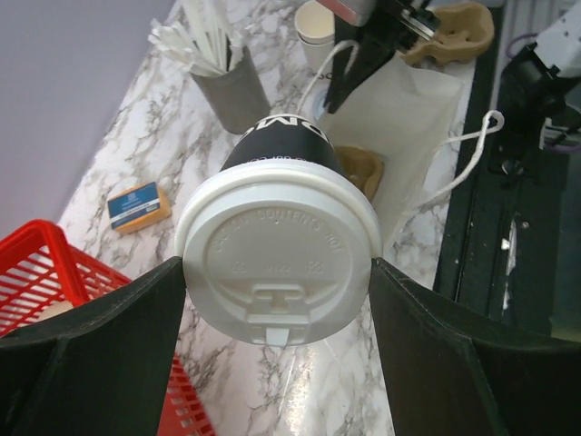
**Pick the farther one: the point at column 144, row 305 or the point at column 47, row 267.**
The point at column 47, row 267.

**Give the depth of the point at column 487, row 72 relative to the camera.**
Roughly 64.2 centimetres.

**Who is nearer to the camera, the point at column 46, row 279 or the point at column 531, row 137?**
The point at column 46, row 279.

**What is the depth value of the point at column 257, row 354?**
Roughly 55.1 centimetres.

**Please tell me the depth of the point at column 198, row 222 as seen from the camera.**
Roughly 13.7 centimetres.

